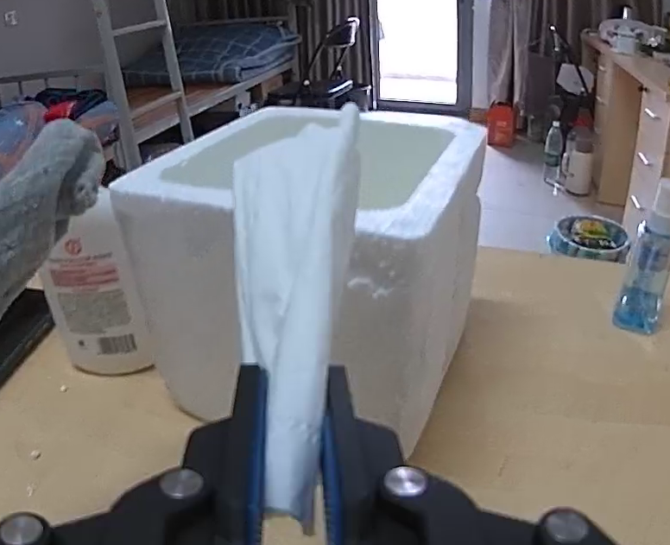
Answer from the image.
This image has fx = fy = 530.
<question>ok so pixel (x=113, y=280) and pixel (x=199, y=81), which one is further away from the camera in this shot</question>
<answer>pixel (x=199, y=81)</answer>
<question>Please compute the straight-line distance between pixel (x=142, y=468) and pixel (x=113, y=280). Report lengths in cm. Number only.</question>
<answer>12.5</answer>
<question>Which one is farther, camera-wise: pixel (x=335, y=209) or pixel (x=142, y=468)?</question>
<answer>pixel (x=142, y=468)</answer>
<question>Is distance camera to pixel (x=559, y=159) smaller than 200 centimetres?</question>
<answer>No</answer>
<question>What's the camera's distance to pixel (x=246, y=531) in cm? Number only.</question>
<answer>7.1</answer>
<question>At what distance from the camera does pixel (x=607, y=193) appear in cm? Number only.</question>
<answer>231.2</answer>
